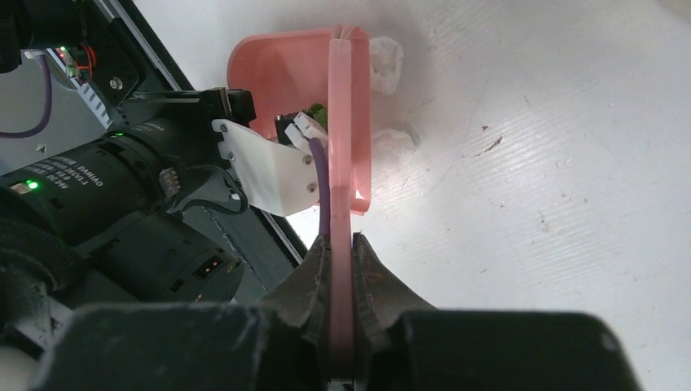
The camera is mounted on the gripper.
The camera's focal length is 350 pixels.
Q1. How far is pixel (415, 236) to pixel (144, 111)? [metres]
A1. 0.258

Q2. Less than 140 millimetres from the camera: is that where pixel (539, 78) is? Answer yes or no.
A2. no

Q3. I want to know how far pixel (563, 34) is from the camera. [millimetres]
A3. 243

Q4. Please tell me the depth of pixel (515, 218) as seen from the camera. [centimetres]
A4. 30.9

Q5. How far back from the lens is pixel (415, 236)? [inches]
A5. 13.9

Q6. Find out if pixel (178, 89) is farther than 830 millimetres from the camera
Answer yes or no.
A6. no

